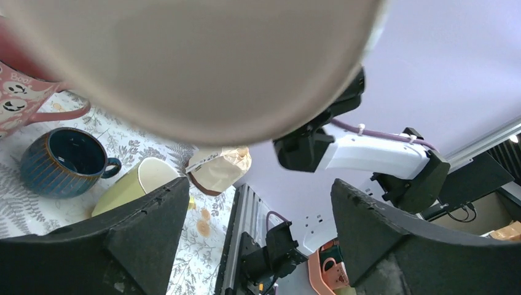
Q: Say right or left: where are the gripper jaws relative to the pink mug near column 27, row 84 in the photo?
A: Right.
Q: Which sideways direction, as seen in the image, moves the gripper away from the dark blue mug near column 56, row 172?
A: Right.
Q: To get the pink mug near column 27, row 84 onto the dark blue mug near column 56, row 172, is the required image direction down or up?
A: Down.
